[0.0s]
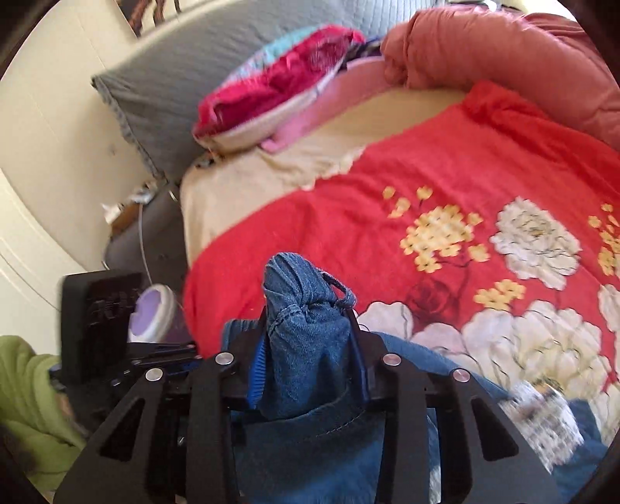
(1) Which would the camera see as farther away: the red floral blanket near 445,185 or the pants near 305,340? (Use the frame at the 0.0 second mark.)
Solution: the red floral blanket
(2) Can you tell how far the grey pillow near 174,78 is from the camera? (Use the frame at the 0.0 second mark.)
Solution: approximately 56.5 centimetres
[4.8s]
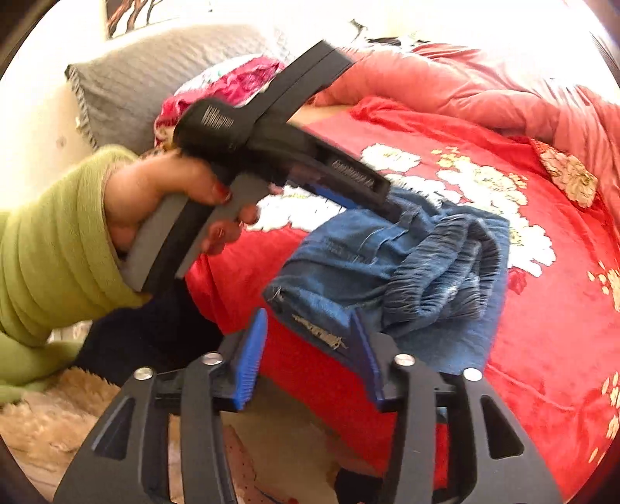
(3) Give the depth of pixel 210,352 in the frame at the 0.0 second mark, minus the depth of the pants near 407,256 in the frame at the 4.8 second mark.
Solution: 5.7 centimetres
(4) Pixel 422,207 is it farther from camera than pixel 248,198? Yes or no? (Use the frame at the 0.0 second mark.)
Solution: no
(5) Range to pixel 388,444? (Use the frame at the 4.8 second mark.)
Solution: approximately 14.4 centimetres
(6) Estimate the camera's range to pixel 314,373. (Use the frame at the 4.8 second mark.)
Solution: approximately 18.6 centimetres
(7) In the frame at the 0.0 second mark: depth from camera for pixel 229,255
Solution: approximately 29.2 centimetres
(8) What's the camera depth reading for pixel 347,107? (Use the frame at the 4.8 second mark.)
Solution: approximately 73.9 centimetres
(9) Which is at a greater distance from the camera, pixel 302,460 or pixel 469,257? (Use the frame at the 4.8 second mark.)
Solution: pixel 302,460
